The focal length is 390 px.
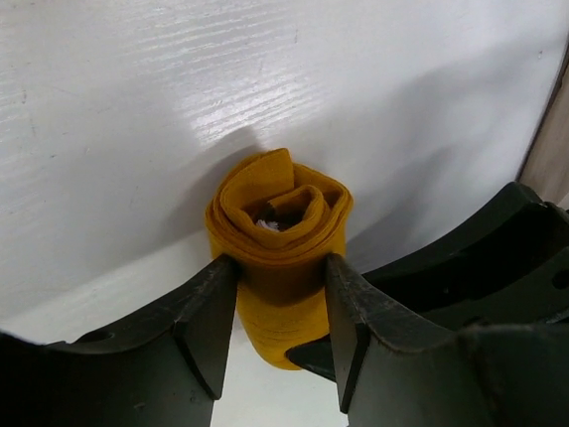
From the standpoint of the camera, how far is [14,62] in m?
0.115

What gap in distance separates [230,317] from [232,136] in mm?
71

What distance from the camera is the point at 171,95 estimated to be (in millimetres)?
139

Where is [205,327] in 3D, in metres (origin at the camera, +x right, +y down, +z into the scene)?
(-0.020, 0.028, 0.096)

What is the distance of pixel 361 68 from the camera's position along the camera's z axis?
171mm

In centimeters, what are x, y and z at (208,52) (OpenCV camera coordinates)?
(-2.7, -5.7, 13.9)

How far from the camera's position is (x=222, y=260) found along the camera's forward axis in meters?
0.132

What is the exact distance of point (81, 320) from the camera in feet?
0.523

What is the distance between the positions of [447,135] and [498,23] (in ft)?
0.200

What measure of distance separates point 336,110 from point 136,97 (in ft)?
0.276

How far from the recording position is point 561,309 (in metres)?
0.121

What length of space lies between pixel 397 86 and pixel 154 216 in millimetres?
126

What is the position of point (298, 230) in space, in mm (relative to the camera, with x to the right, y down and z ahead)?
(5, 6, 140)

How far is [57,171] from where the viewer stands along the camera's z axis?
0.132 meters

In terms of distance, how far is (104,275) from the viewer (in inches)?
6.13

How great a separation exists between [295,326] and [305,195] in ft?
0.180

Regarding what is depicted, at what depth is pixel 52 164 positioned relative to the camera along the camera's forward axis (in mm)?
131

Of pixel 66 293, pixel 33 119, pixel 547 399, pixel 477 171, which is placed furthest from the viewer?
pixel 477 171

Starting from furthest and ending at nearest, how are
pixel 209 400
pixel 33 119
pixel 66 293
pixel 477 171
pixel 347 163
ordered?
pixel 477 171
pixel 347 163
pixel 66 293
pixel 33 119
pixel 209 400

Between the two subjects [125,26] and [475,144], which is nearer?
[125,26]

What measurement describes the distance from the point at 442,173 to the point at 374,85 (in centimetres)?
8.0

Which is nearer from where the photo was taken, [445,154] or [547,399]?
[547,399]

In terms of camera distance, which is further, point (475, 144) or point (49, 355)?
point (475, 144)
